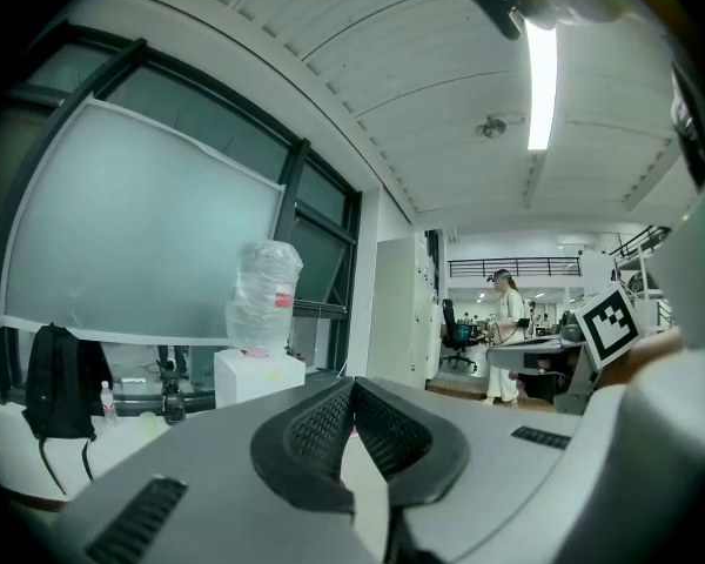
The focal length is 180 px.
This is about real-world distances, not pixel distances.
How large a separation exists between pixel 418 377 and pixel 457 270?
22.601 ft

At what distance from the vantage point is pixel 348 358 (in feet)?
5.810

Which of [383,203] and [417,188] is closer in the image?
[383,203]

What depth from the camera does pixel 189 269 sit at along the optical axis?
0.817 metres

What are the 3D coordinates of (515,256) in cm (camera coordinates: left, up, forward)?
(-649.8, 106.0, 564.3)

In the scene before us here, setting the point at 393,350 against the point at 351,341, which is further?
the point at 351,341

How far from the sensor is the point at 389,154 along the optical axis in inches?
73.26

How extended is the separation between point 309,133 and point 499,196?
2678 mm

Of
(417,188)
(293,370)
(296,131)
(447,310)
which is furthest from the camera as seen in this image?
(447,310)

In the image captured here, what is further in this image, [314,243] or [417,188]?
[417,188]

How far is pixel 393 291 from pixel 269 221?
4.050 feet

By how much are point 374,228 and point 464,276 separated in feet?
22.097

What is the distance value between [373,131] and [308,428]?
7.402 feet

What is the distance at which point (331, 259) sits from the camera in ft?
6.300

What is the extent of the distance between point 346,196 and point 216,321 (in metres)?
1.989

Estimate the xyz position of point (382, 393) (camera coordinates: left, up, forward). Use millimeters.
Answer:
(-16, -58, 83)

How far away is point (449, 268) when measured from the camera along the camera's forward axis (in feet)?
24.123

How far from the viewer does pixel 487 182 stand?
6.221 ft

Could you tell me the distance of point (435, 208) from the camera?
279.3cm

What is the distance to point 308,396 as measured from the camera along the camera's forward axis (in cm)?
7.9

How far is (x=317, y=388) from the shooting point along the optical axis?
89 mm

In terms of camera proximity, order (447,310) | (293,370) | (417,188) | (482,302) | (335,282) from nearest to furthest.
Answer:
(293,370), (335,282), (417,188), (447,310), (482,302)

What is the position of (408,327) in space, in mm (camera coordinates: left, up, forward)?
(-493, -399, 1503)
